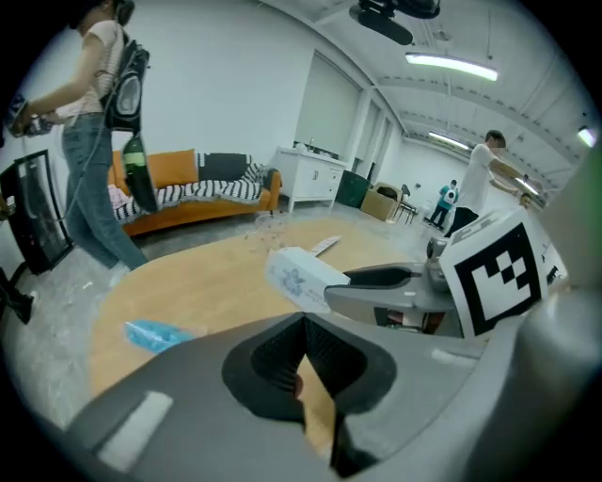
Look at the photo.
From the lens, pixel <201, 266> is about 30.2 centimeters away.
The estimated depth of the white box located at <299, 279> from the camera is 18.3 centimeters.
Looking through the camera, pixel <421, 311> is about 8.4 centimeters away.
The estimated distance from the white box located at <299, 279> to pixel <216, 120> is 187.9 centimeters.
